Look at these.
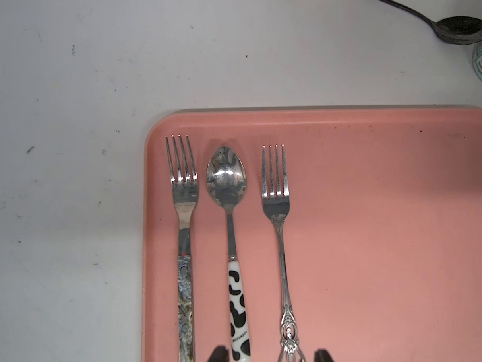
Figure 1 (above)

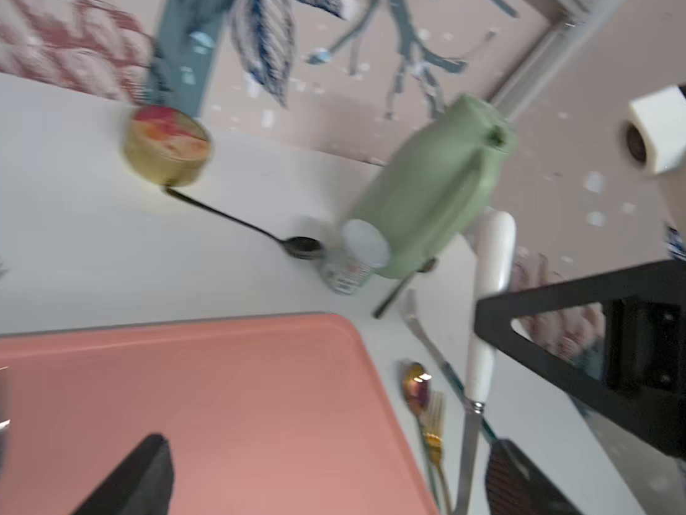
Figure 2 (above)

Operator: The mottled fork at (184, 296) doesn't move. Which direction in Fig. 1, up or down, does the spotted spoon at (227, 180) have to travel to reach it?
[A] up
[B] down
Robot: [B]
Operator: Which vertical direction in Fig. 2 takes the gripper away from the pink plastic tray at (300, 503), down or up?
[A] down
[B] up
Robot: [B]
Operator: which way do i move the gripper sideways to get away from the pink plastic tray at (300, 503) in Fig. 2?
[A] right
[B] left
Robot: [A]
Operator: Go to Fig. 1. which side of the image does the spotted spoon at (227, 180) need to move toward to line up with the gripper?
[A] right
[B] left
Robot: [A]
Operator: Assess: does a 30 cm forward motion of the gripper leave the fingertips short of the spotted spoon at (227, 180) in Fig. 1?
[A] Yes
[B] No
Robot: [B]
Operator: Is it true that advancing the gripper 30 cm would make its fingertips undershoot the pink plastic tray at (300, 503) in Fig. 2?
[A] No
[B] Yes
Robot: [A]
